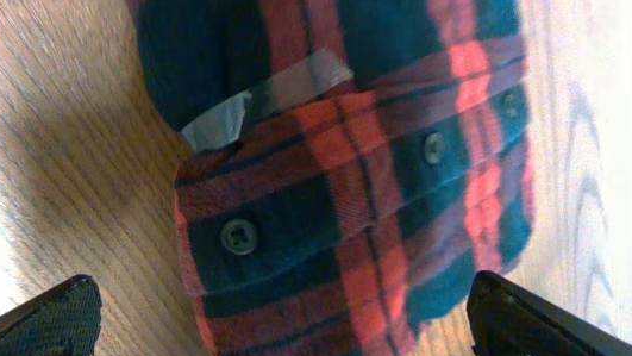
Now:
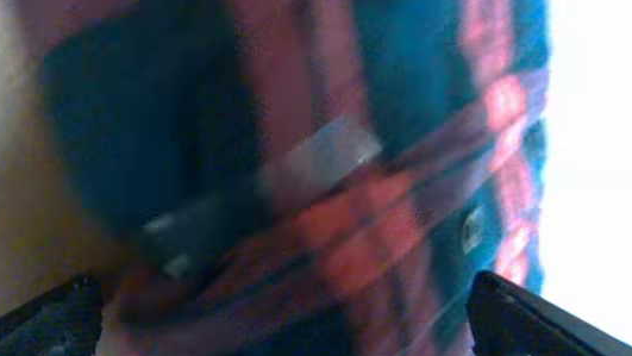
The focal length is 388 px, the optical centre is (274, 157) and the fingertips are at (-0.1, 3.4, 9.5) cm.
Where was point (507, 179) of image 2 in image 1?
[473, 121]
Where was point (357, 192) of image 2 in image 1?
[334, 99]
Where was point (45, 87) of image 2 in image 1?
[138, 31]
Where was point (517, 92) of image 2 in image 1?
[481, 54]
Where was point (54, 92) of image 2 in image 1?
[142, 33]
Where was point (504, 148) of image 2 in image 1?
[467, 95]
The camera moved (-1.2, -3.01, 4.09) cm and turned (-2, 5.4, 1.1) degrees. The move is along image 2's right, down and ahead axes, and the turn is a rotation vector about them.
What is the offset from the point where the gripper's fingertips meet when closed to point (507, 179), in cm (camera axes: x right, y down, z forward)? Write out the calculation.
Same point in image 1: (473, 121)
Lens distortion: small
Corrected for the turn = (473, 121) rotated by (2, -5.4, -1.1) degrees = (429, 106)
Disparity in x = 429 - 507 = -78 px
Pixels from centre = 429 - 274 = 155 px
Depth = (focal length * move right - pixels from centre * move ahead) / disparity = (388 * (-1.2) - 155 * 4.09) / (-78) = (-465.6 - 633.95) / (-78) = -1099.55 / (-78) = 14.1 cm
Right of the camera = (x - centre x) * depth / focal length = (507 - 274) * 14.1 / 388 = 8.5 cm
Down from the camera = (y - centre y) * depth / focal length = (179 - 157) * 14.1 / 388 = 0.8 cm
From the fingertips = (right, down, depth) - fingertips = (8.5, 0.8, 14.1) - (-0.1, 3.4, 9.5) = (8.6, -2.6, 4.6) cm
Between the fingers? no
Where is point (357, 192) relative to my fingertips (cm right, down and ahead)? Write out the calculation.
Same point in image 1: (334, 99)
Lens distortion: small
Corrected for the turn = (334, 99) rotated by (2, -5.4, -1.1) degrees = (296, 85)
Disparity in y = 85 - 192 = -107 px
Pixels from centre = 85 - 157 = -72 px
Depth = (focal length * move down - pixels from centre * move ahead) / disparity = (388 * (-3.01) - (-72) * 4.09) / (-107) = (-1167.88 - (-294.48)) / (-107) = -873.4 / (-107) = 8.2 cm
Right of the camera = (x - centre x) * depth / focal length = (357 - 274) * 8.2 / 388 = 1.8 cm
Down from the camera = (y - centre y) * depth / focal length = (192 - 157) * 8.2 / 388 = 0.7 cm
From the fingertips = (right, down, depth) - fingertips = (1.8, 0.7, 8.2) - (-0.1, 3.4, 9.5) = (1.9, -2.7, -1.3) cm
Between the fingers? no
